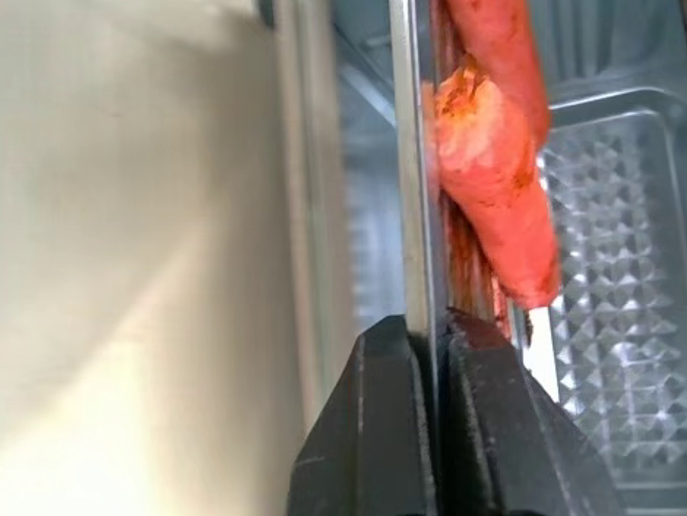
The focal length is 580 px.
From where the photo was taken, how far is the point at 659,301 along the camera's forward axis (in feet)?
0.791

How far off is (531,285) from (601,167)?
156 mm

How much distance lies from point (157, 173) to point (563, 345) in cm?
18.8

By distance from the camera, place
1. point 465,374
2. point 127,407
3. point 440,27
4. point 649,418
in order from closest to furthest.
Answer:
point 465,374, point 440,27, point 127,407, point 649,418

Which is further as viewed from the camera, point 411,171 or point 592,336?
point 592,336

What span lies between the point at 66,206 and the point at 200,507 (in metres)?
0.105

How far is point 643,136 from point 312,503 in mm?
250

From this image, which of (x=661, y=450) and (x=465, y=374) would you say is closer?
(x=465, y=374)

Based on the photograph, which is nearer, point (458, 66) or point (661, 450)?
point (458, 66)

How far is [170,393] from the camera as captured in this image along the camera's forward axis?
7.51 inches

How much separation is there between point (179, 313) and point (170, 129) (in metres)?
0.067

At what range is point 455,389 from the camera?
71mm

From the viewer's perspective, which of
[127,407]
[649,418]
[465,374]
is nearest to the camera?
[465,374]

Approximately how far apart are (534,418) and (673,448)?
0.725ft

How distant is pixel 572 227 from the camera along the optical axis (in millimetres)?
271

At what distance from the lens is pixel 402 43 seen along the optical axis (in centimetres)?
9.0

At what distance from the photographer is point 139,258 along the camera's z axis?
0.193 metres

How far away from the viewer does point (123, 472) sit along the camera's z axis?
0.550 ft

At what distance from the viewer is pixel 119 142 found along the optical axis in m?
0.196

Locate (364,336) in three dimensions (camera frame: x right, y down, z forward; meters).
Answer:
(0.003, 0.012, 0.084)

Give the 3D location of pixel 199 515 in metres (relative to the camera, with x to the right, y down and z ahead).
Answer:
(-0.047, 0.085, 0.188)

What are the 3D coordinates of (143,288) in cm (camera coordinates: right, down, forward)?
(-6.5, 1.0, 19.2)

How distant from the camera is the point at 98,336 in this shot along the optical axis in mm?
171
